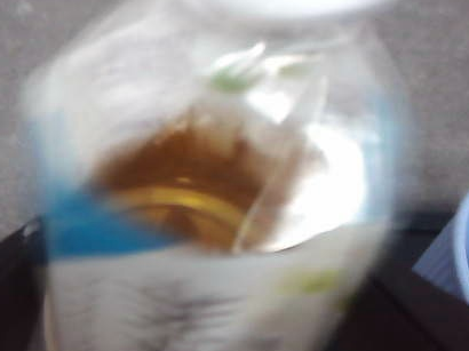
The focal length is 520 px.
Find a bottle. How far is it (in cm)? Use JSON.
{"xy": [215, 126], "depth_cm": 17.3}
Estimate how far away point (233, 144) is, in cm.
16.2
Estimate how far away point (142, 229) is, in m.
0.102
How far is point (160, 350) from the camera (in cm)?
9.1
